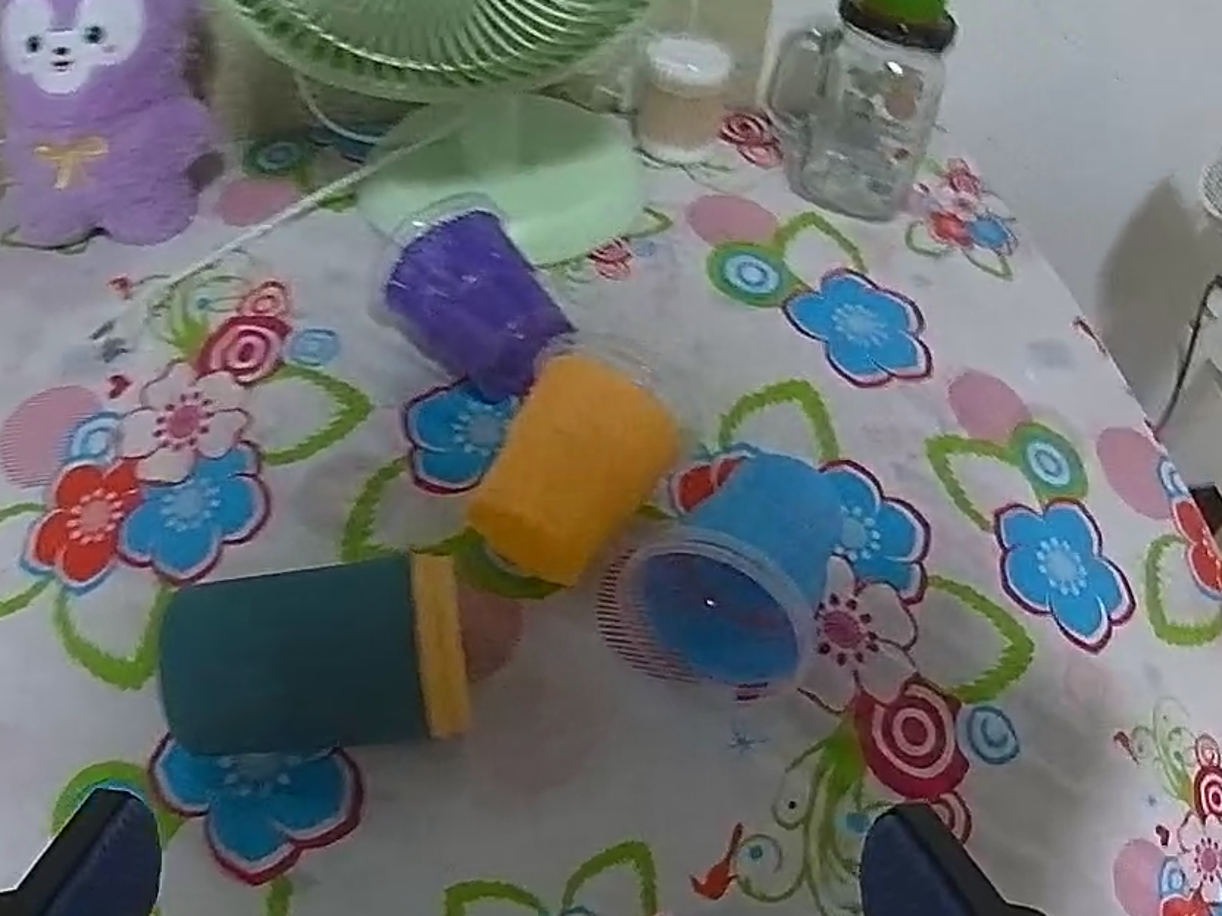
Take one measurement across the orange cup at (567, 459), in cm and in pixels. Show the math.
Physical size ≈ 6.0 cm
Opposite edges: (510, 430), (643, 499)
Apparent size = √((643 - 510)² + (499 - 430)²) = 150 px
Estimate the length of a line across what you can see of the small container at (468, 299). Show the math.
Physical size ≈ 6.9 cm
Opposite edges: (411, 340), (531, 264)
Apparent size = √((531 - 411)² + (340 - 264)²) = 142 px
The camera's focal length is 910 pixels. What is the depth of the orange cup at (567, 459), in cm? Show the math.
Depth = focal length · physical size / apparent size = 910 · 6.0 / 150 = 36.4 cm
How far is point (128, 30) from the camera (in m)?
0.418
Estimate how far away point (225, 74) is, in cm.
53.0
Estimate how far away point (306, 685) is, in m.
0.303
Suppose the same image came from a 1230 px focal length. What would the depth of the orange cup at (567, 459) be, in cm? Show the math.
Depth = focal length · physical size / apparent size = 1230 · 6.0 / 150 = 49.2 cm
